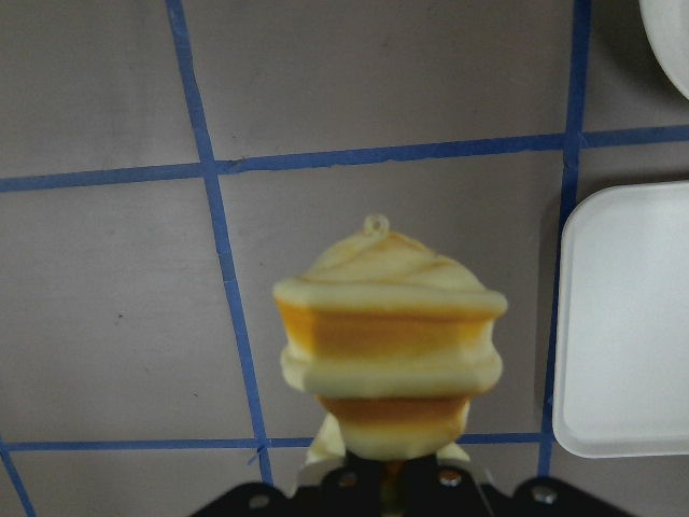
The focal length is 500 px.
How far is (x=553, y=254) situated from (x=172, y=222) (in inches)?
10.57

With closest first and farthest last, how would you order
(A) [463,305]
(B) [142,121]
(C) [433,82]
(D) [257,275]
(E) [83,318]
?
(A) [463,305] → (C) [433,82] → (B) [142,121] → (D) [257,275] → (E) [83,318]

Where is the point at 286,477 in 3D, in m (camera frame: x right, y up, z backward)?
(-0.053, -0.195, -0.446)

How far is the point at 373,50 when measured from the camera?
304mm

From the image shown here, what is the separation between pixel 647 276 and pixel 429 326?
0.984 feet

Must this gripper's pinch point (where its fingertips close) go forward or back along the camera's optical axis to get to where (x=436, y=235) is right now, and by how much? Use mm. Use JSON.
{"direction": "forward", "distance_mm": 187}

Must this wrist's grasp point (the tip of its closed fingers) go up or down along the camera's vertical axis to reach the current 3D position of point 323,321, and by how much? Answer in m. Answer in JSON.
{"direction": "up", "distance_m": 0.043}

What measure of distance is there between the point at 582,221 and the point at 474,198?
0.242 feet

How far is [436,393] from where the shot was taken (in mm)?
116

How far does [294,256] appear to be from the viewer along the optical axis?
0.361 m

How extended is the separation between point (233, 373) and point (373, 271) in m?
0.315

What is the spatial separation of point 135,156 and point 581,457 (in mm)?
419

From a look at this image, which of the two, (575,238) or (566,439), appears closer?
(575,238)

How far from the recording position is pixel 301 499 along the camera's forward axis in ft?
0.372

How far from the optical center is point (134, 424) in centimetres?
43.5

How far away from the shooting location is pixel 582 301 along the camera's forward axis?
1.170ft

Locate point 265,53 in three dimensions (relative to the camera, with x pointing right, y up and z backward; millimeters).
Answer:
(-50, 127, -309)

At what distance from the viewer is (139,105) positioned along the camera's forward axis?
32.7cm

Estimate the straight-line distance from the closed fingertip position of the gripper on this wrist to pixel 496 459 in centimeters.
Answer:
30.6

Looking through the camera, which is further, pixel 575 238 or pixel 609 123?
pixel 575 238

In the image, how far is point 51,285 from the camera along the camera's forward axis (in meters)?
0.386

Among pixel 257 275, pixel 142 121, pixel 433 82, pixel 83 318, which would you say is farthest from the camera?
pixel 83 318

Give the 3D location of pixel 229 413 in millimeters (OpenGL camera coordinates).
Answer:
(-99, -130, -422)

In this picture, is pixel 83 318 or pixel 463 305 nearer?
pixel 463 305

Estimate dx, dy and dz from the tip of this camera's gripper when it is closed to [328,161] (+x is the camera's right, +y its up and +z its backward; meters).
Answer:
(-0.024, 0.122, -0.172)

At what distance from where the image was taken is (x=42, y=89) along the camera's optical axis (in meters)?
0.327

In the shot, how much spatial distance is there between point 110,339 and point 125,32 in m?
0.231
